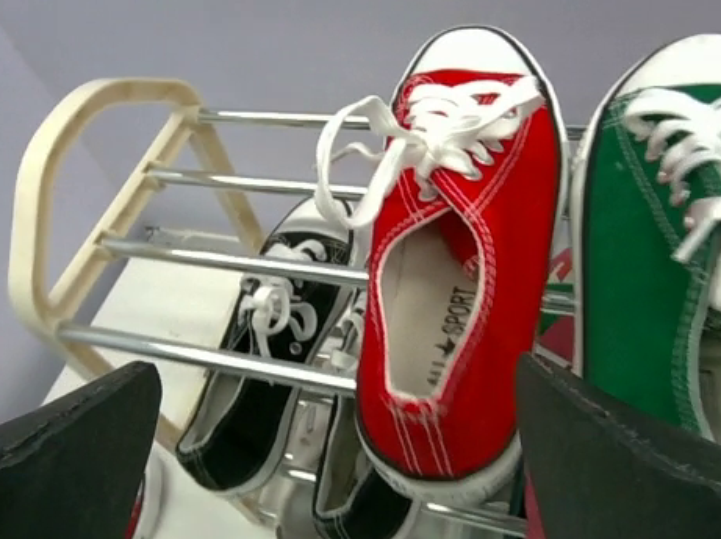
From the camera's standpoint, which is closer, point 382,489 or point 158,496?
point 382,489

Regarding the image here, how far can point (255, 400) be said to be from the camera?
39.5 cm

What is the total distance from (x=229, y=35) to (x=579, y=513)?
546 mm

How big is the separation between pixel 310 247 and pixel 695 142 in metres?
0.286

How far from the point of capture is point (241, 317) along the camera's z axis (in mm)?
409

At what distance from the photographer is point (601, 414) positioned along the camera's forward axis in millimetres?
101

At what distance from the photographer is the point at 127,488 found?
12.6 centimetres

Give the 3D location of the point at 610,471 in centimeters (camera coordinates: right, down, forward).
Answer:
(3.8, 3.0, 9.2)

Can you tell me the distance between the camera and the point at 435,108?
0.274 m

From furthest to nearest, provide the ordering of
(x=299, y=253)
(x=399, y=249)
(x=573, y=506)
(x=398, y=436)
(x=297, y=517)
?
1. (x=297, y=517)
2. (x=299, y=253)
3. (x=399, y=249)
4. (x=398, y=436)
5. (x=573, y=506)

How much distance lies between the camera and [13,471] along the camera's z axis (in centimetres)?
8.4

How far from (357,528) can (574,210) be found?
199 millimetres

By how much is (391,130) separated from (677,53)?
0.155 metres

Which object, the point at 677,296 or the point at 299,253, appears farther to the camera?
the point at 299,253

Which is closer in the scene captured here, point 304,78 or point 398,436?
point 398,436

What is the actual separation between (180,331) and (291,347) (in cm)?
36.5

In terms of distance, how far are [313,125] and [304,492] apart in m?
0.297

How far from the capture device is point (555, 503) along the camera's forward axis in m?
0.117

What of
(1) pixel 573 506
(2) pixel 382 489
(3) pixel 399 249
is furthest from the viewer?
(2) pixel 382 489

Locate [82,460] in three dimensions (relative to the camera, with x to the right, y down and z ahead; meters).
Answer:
(-0.048, 0.033, 0.105)

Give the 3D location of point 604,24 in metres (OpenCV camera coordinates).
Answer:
(0.174, -0.175, 0.446)

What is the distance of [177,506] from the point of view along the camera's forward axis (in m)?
0.613

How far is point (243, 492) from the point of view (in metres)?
0.394
